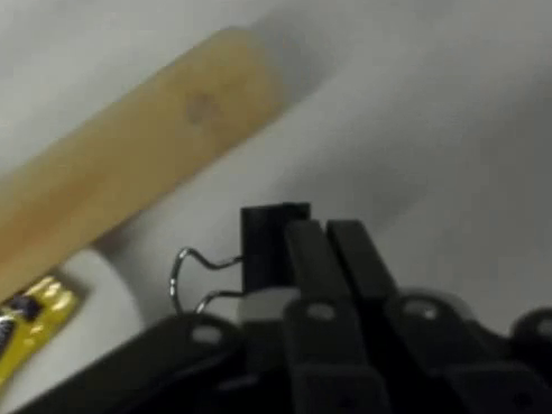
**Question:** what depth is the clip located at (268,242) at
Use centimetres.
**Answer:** approximately 19.0 cm

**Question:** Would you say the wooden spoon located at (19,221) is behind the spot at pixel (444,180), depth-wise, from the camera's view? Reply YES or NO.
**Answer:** NO

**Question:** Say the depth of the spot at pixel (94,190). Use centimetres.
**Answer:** approximately 17.8 cm

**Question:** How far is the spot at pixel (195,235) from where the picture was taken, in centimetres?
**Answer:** approximately 23.1 cm

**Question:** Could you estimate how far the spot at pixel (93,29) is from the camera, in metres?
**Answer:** approximately 0.196 m

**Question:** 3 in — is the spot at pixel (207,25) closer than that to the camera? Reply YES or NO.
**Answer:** NO

